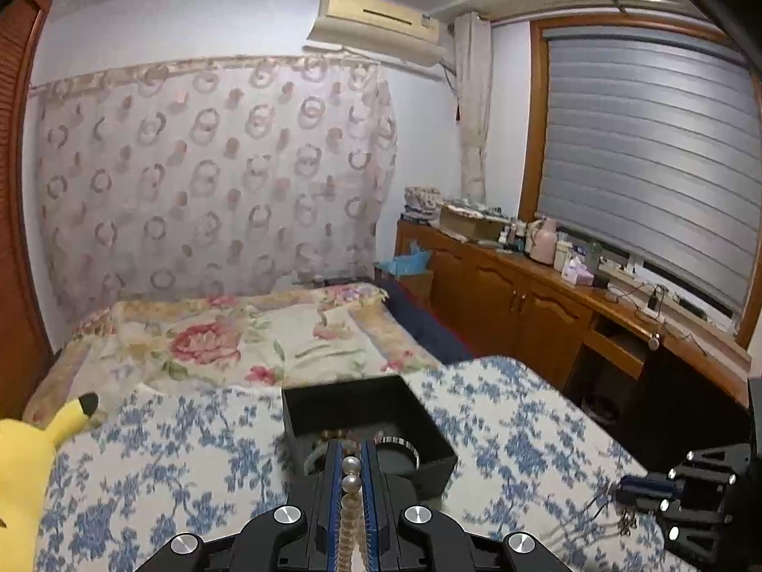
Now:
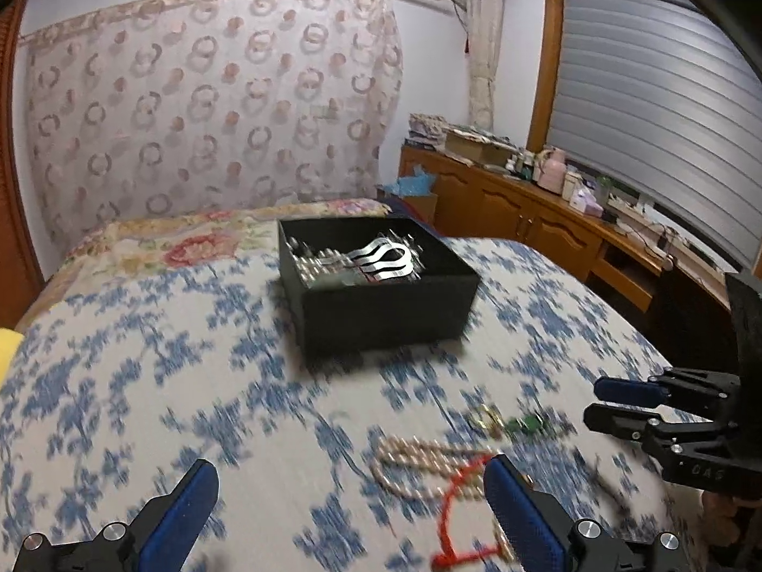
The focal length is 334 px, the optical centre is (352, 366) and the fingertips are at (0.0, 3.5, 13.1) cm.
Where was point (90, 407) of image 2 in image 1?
[137, 557]
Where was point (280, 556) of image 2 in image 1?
out of view
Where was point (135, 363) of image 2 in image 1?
[168, 519]
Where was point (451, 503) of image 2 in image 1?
out of view
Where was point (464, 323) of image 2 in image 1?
[445, 482]
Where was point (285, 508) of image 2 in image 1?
out of view
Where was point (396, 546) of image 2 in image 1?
out of view
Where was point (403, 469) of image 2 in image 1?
out of view
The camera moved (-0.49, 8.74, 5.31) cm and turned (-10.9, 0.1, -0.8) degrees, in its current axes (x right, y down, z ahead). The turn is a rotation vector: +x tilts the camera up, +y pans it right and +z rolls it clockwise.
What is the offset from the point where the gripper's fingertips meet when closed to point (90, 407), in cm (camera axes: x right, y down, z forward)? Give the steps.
Match in image 1: (137, 557)
Lens distortion: too large to triangulate
Depth by eye ~ 17.4 cm
Right of the camera ~ -17.7 cm
Down from the camera ~ 2.8 cm
From the fingertips = (right, down, depth) - fingertips = (-17.7, 2.8, 17.4) - (0.0, 3.5, 13.1) = (-17.7, -0.7, 4.3) cm
Between the fingers? no
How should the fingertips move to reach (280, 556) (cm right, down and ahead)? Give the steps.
Match in image 1: out of view, so can't triangulate
Depth by eye ~ 13.2 cm
Right of the camera ~ -3.3 cm
Down from the camera ~ 8.6 cm
From the fingertips = (right, down, depth) - fingertips = (-3.3, 8.6, 13.2) - (0.0, 3.5, 13.1) = (-3.3, 5.1, 0.1) cm
Between the fingers? no
